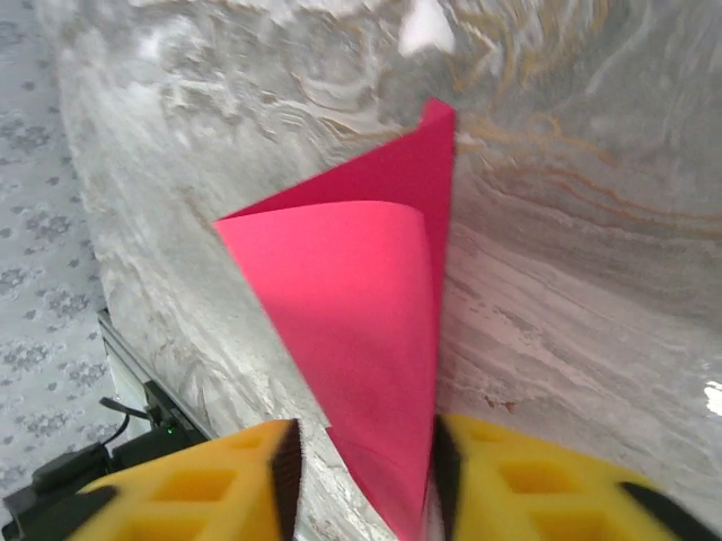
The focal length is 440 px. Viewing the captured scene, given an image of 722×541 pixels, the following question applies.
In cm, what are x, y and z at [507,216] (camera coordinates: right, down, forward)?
(4.4, -1.6, 13.4)

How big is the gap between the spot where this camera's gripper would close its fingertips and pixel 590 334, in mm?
73

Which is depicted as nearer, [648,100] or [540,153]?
[648,100]

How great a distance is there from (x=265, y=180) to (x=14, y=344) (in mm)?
577

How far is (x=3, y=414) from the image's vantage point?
0.603m

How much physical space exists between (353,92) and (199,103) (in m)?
0.132

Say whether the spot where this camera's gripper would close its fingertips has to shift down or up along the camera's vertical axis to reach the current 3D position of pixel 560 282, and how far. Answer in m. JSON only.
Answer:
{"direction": "up", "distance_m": 0.032}

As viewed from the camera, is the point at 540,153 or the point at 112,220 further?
the point at 112,220

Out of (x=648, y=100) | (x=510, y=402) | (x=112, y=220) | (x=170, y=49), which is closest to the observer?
(x=648, y=100)

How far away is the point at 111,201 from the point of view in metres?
0.443

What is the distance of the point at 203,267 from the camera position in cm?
31.4

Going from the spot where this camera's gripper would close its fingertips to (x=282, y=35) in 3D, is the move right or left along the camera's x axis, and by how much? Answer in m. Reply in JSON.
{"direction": "left", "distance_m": 0.035}

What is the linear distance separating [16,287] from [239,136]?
0.530 metres

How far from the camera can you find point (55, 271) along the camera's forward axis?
0.603m

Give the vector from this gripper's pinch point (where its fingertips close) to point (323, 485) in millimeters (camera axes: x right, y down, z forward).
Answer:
(-25, 95, 174)

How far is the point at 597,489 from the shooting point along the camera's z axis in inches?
2.43

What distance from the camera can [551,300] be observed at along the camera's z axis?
0.130 meters

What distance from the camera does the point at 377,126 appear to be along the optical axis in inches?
6.38

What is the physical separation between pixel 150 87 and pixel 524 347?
296 millimetres

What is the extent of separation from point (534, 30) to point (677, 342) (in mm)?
88

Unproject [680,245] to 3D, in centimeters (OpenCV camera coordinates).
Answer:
(7.5, -0.6, 10.3)

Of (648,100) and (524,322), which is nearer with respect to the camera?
(648,100)

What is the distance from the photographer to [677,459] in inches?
4.56

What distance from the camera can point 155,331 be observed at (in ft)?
1.471

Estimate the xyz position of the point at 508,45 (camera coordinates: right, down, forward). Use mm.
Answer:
(40, -62, 120)

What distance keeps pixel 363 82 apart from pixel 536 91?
6.7cm

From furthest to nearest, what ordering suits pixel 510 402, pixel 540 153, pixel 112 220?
pixel 112 220 > pixel 510 402 > pixel 540 153
